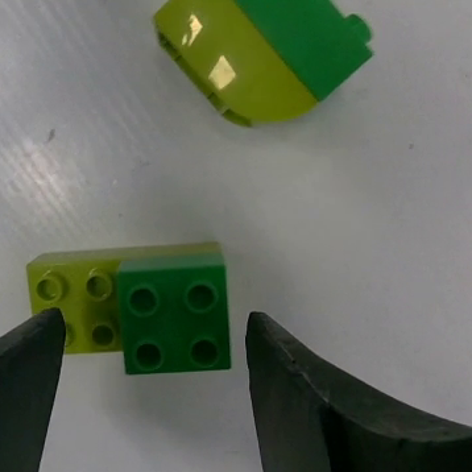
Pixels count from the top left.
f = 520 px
Prompt: Cutting the photo along a vertical line between the yellow-green brick seen at x=71, y=281 and the dark green lego brick seen at x=174, y=297, which half, right or left, would the yellow-green brick seen at x=71, y=281 end up in?
Response: Left.

Prompt: Which way would a fan aimed from the yellow-green brick seen at x=71, y=281 at the dark green lego brick seen at x=174, y=297 push the air, left or right as seen by the camera?
Response: Right.

